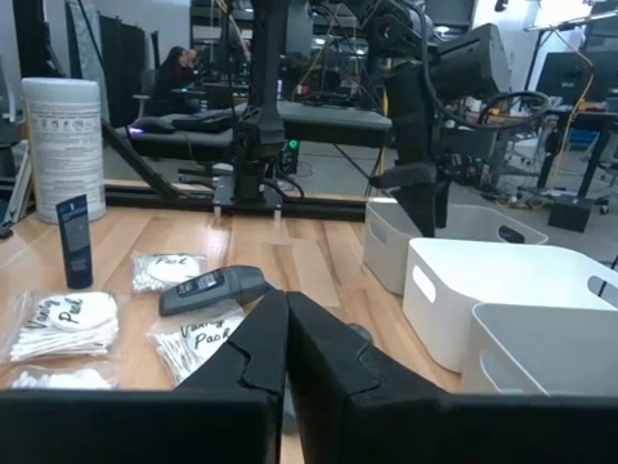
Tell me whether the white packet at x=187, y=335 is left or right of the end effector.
left
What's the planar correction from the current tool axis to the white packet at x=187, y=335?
left by 68 mm; down by 157 mm
